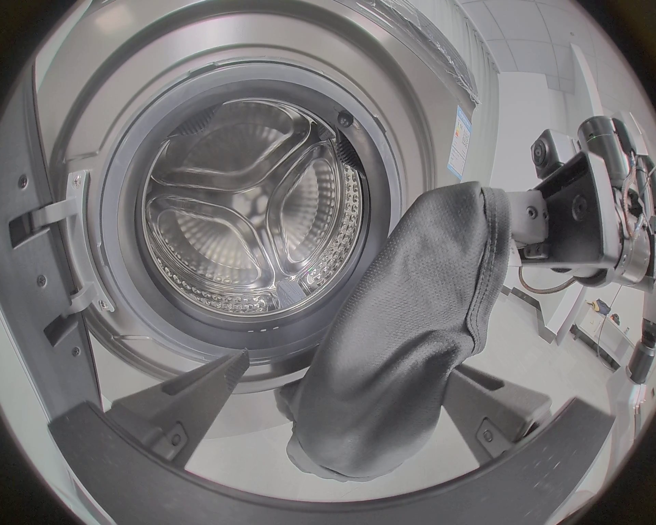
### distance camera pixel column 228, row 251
42.1cm.

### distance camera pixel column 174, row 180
28.8cm.

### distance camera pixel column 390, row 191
19.5cm.

